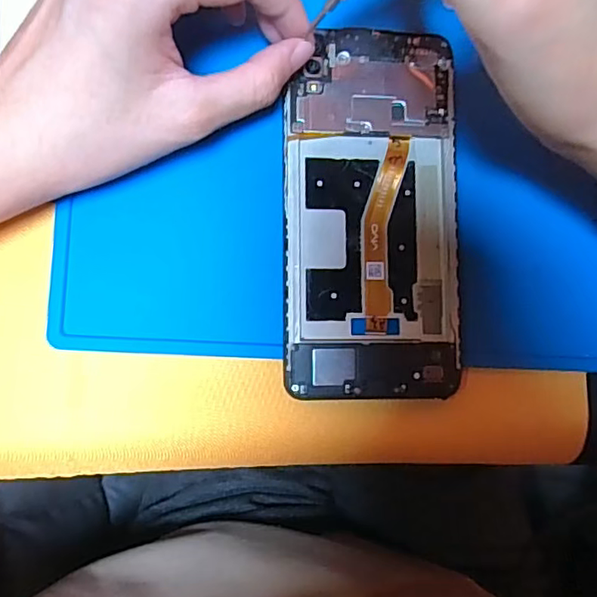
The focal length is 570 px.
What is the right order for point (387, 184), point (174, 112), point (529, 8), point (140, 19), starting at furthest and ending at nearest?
point (387, 184), point (174, 112), point (140, 19), point (529, 8)

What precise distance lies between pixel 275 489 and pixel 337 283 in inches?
10.65

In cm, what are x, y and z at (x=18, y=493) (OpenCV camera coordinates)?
(-21.4, 14.9, 43.4)

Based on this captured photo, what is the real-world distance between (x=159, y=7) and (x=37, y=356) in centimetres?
21.0

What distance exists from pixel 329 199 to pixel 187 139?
62 mm

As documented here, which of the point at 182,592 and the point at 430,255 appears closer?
the point at 430,255

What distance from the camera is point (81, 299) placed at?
22.4 cm

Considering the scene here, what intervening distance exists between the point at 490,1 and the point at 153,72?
0.342 feet

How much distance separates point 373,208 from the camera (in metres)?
0.233

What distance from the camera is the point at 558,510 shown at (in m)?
0.532

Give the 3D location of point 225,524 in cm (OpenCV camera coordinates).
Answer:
(-5.2, 16.2, 40.9)

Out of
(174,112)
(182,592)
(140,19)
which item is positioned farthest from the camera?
(182,592)

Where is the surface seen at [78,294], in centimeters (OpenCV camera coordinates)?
(-8.6, -0.2, 22.3)

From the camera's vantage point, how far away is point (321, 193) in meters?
0.231

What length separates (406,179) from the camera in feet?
0.773

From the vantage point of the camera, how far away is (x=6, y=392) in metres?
0.302

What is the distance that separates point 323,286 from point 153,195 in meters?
0.078

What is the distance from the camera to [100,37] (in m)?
0.173

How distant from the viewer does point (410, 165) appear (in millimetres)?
236

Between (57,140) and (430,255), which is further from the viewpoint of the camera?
(430,255)

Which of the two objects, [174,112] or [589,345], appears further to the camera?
[589,345]

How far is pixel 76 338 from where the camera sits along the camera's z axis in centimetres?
22.3

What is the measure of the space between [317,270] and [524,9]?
11.6 cm
